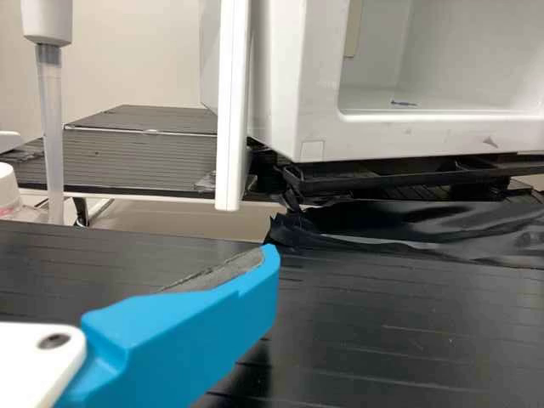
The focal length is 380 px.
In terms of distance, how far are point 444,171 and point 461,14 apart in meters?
0.256

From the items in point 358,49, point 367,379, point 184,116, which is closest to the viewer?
point 367,379

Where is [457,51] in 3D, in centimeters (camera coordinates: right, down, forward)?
(24.1, -19.7, 49.9)

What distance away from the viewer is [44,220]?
32.1 cm

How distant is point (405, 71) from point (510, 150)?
0.256 metres

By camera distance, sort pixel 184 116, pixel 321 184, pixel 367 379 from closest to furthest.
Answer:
1. pixel 367 379
2. pixel 321 184
3. pixel 184 116

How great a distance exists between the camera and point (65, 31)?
268 mm

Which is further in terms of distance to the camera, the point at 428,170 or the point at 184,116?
the point at 184,116

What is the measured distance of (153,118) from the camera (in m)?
0.702

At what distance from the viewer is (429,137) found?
0.331 m

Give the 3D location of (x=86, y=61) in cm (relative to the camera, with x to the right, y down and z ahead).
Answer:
(-45.1, -34.5, 93.8)

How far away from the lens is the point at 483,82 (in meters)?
0.469

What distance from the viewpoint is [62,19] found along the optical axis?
26.4 cm

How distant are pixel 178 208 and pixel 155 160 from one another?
4.84 inches

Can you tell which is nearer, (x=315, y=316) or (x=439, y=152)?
(x=315, y=316)

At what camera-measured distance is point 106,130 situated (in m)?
0.597

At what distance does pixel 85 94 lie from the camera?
96.4 cm

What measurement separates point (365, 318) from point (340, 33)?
0.187m

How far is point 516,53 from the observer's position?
0.432 meters

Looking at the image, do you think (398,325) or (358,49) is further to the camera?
(358,49)

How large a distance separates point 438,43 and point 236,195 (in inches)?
16.27

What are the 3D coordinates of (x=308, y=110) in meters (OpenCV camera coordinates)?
(0.026, -0.067, 0.276)

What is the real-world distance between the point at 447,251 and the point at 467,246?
2.5 cm
